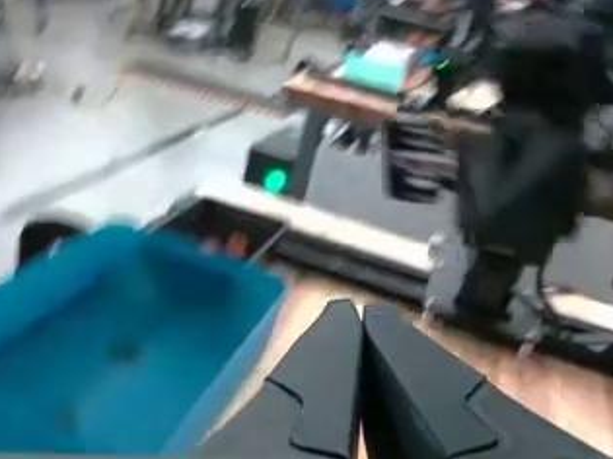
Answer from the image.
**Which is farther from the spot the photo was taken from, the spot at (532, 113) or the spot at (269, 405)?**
the spot at (532, 113)

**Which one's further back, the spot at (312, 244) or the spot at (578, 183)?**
the spot at (312, 244)

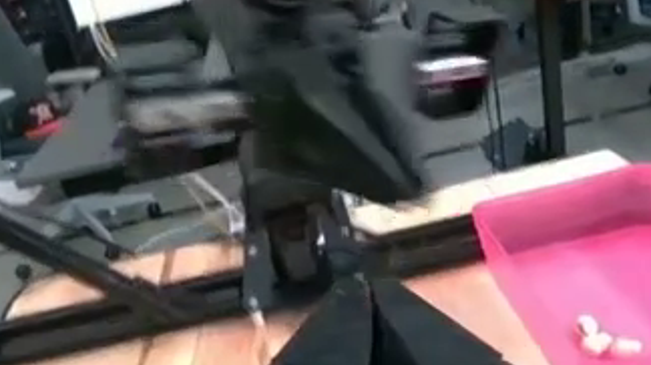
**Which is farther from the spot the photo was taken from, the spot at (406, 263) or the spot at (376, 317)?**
the spot at (406, 263)

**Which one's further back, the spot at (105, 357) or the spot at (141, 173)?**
the spot at (105, 357)

